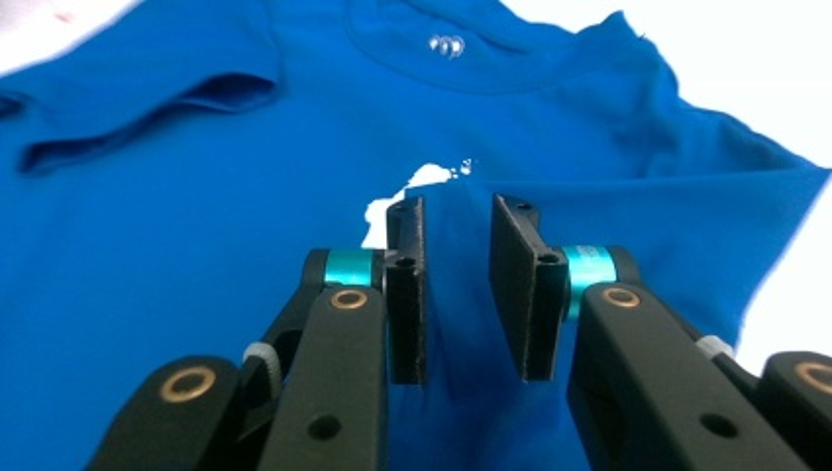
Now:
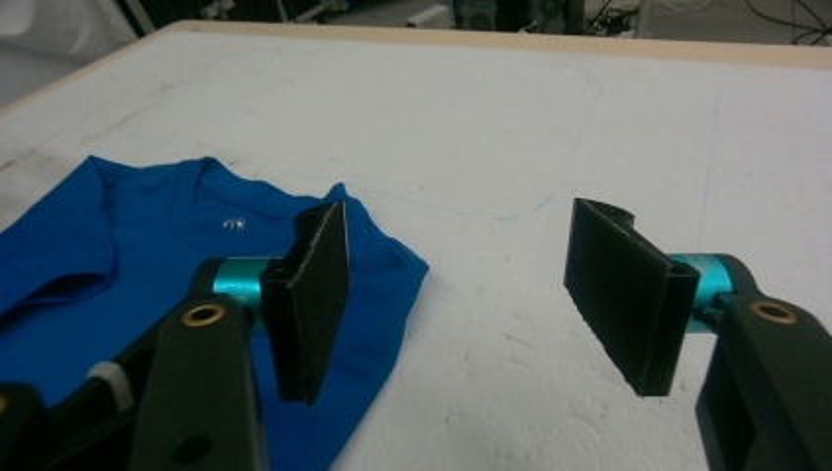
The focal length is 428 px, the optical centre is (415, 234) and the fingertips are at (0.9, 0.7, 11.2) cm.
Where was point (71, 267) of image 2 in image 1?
[232, 65]
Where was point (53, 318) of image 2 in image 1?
[211, 129]
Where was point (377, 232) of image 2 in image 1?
[679, 98]
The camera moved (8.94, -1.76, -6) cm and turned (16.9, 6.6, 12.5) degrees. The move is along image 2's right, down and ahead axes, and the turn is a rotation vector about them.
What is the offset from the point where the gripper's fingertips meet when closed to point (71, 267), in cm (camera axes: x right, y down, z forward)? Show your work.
Match in image 1: (232, 65)
Lens distortion: small
Without the rotation = (232, 65) rotated by (-16.9, -6.6, -12.5) degrees = (164, 241)
Parallax in x = 164 - 71 = 93 px
Pixels from centre = 164 - 415 = -251 px
Depth = (focal length · move right - pixels from centre · move ahead) / parallax = (428 · 8.94 - (-251) · (-6)) / 93 = (3826.32 - 1506) / 93 = 2320.32 / 93 = 24.9 cm
Right of the camera ≈ -20.2 cm
Down from the camera ≈ 1.9 cm
Offset = (right, down, depth) - fingertips = (-20.2, 1.9, 24.9) - (0.9, 0.7, 11.2) = (-21.1, 1.2, 13.7) cm
Between the fingers? no
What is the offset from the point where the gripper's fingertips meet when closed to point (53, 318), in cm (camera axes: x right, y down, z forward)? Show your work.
Match in image 1: (211, 129)
Lens distortion: small
Without the rotation = (211, 129) rotated by (-16.9, -6.6, -12.5) degrees = (145, 308)
Parallax in x = 145 - 53 = 92 px
Pixels from centre = 145 - 415 = -270 px
Depth = (focal length · move right - pixels from centre · move ahead) / parallax = (428 · 8.94 - (-270) · (-6)) / 92 = (3826.32 - 1620) / 92 = 2206.32 / 92 = 24.0 cm
Right of the camera ≈ -20.5 cm
Down from the camera ≈ 4.8 cm
Offset = (right, down, depth) - fingertips = (-20.5, 4.8, 24.0) - (0.9, 0.7, 11.2) = (-21.4, 4.1, 12.8) cm
Between the fingers? no
